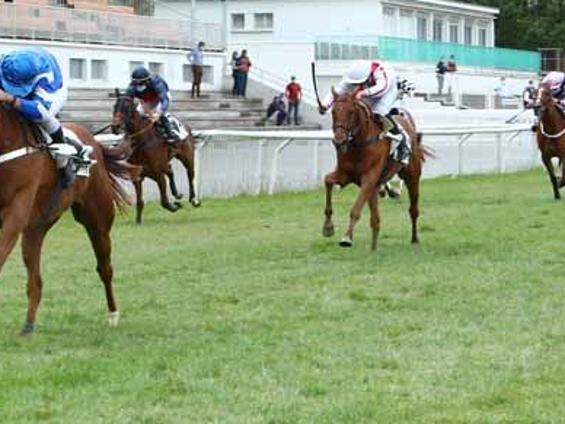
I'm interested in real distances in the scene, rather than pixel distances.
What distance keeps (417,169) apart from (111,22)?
2180cm

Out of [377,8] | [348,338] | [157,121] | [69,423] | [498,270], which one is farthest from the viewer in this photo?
[377,8]

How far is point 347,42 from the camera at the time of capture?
48883 millimetres

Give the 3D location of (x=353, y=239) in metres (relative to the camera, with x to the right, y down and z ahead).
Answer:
(0.80, 0.31, 17.64)

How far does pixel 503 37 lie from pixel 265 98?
36789 mm

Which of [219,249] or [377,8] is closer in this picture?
[219,249]

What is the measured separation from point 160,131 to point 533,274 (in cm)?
868

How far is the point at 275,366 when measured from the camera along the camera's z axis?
9294 mm

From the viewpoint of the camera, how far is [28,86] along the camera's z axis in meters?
10.8

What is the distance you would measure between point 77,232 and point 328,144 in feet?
35.5

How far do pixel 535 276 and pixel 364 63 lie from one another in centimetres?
409

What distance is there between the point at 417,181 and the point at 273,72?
3099 centimetres

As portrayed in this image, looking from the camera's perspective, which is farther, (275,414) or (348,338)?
(348,338)

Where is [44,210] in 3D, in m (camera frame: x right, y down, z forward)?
(-1.65, -0.01, 10.70)

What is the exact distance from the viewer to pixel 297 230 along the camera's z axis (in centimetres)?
1930

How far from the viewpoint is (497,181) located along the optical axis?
1232 inches

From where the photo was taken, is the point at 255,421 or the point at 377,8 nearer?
the point at 255,421

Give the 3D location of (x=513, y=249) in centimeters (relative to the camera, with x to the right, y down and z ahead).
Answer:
(239, 39, 1610)

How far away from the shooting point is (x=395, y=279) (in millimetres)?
13739

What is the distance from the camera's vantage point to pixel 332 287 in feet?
43.4

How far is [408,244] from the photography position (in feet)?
56.7

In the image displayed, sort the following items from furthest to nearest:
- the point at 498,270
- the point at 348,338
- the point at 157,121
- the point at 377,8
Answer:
the point at 377,8 > the point at 157,121 > the point at 498,270 > the point at 348,338

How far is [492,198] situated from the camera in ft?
81.6
